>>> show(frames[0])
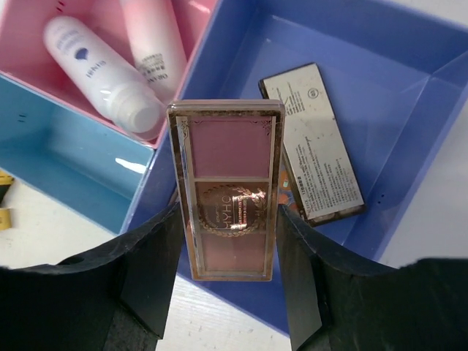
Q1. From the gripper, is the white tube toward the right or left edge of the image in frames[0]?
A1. Left

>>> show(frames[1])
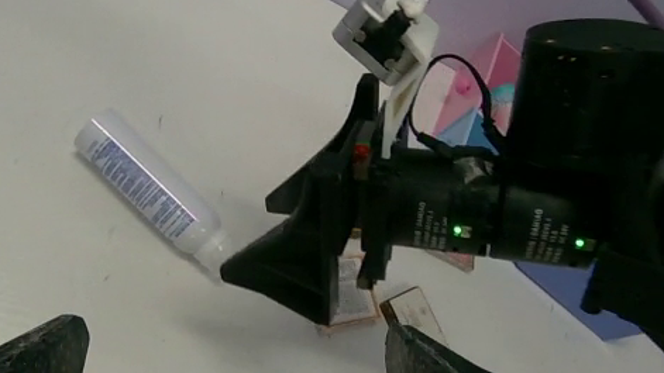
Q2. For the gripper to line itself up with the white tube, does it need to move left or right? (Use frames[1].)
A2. Left

